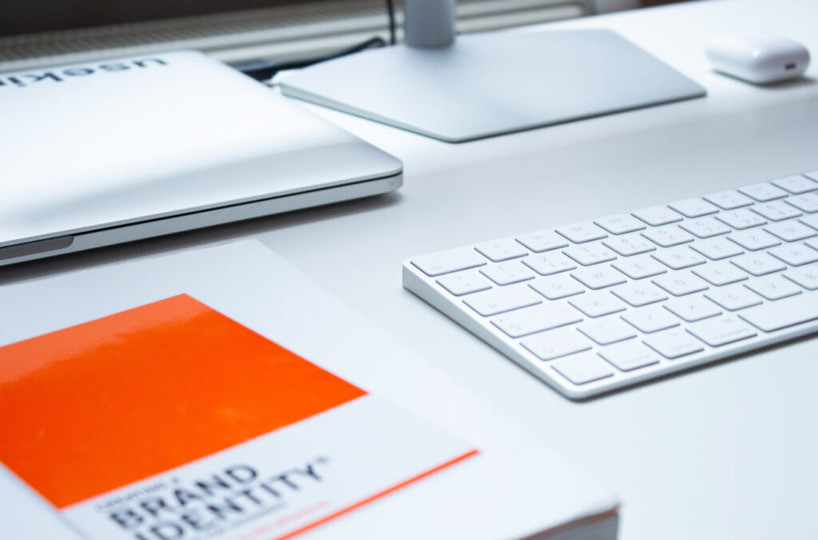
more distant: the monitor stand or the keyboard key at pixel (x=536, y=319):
monitor stand
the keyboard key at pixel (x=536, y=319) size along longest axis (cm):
3
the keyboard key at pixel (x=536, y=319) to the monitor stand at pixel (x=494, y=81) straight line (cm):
22
